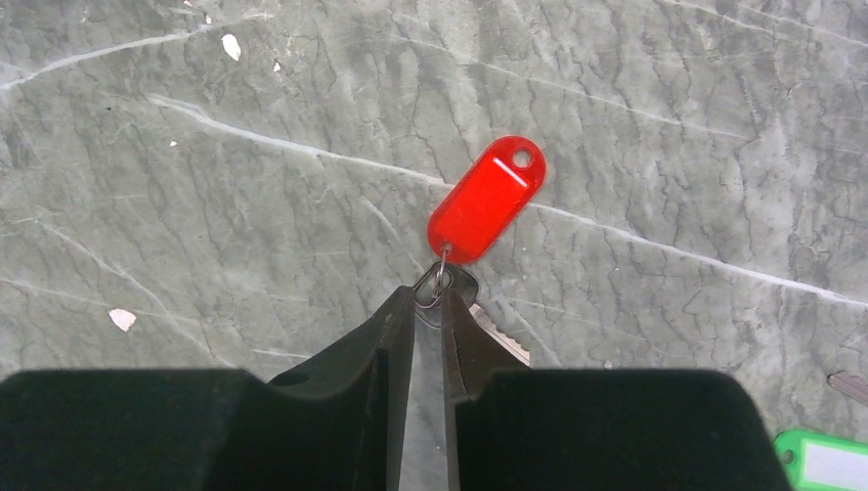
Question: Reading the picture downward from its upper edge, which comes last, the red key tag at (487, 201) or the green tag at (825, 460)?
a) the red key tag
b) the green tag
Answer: b

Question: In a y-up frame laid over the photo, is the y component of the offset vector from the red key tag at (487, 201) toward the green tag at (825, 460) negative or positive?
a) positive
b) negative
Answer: b

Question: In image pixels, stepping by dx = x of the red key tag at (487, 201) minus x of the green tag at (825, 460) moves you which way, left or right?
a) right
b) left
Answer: b

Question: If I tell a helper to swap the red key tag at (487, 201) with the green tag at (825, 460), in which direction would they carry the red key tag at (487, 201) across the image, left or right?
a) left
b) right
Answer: b

